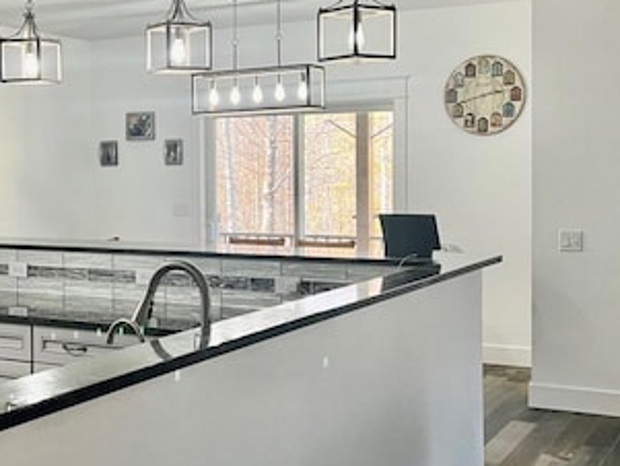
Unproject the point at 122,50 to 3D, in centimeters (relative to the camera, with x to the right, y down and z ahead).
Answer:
(-170, -166, 831)

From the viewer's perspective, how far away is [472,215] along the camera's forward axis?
23.5ft

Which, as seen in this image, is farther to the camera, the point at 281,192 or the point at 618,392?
the point at 281,192

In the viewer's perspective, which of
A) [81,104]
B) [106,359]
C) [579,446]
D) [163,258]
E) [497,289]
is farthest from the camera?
[81,104]

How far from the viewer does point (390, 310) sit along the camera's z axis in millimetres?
3006

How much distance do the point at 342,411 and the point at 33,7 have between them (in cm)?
471

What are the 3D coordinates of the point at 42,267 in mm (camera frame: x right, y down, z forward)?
(-1327, 170, 4514)

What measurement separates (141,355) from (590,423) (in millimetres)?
4249

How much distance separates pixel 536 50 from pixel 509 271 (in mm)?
1872

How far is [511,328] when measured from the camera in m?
7.15

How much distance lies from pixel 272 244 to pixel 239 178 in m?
0.65

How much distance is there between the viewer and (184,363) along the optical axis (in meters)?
1.96

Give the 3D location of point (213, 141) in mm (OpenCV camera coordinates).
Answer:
(-845, -798, 8055)

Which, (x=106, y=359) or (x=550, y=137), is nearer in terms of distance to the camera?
(x=106, y=359)

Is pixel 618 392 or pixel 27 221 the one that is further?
pixel 27 221

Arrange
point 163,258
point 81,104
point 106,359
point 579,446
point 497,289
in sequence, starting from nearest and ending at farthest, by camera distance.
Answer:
1. point 106,359
2. point 163,258
3. point 579,446
4. point 497,289
5. point 81,104

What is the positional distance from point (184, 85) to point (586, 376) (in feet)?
13.6

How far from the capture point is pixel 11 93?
7525 millimetres

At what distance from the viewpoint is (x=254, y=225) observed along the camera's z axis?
7.94m

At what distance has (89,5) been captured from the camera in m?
6.38

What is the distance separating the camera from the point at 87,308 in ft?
13.3

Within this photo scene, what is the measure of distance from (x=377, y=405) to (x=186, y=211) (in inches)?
215

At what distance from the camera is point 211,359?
206cm
